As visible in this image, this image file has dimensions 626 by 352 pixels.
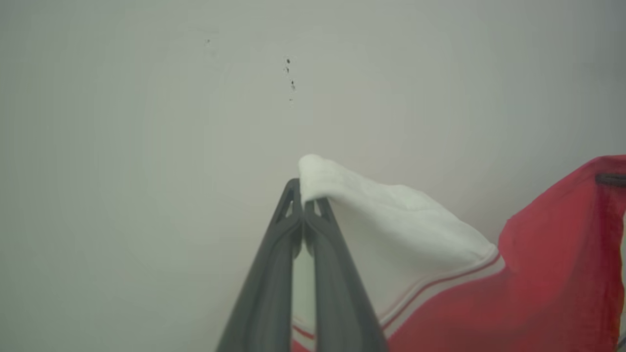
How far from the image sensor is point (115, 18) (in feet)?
0.98

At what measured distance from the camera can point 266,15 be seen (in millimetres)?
344

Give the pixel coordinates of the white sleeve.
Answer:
(391, 220)
